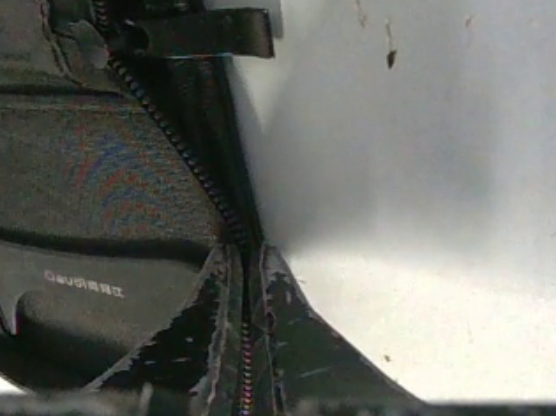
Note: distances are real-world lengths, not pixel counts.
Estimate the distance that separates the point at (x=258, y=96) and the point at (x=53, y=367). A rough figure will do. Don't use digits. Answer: One hundred nineteen millimetres.
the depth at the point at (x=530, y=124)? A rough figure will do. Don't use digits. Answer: One hundred eleven millimetres.
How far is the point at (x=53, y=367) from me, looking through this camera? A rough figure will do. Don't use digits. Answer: Two hundred twelve millimetres.
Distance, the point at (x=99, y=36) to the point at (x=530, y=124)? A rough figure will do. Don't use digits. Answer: Seventy-four millimetres.
